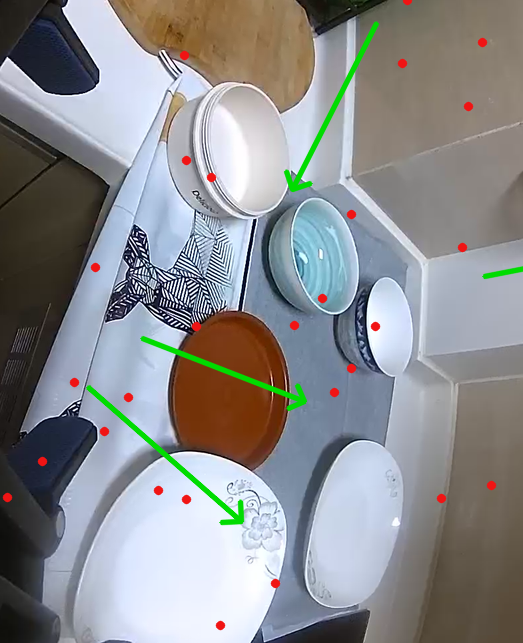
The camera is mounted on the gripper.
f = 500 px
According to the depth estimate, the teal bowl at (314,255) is 22.0 in from the camera.
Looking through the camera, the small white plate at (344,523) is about 22.2 in away.
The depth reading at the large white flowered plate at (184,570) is 15.2 in.
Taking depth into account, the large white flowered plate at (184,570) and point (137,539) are 2.3 in apart.
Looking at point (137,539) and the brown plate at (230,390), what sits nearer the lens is point (137,539).
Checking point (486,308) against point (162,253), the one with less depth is point (162,253).
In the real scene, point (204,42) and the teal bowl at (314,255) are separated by 10.6 in, point to point.
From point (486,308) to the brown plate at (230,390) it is 15.4 in.
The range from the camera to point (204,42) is 18.4 in.
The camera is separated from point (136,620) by 13.4 in.
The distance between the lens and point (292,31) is 23.6 in.
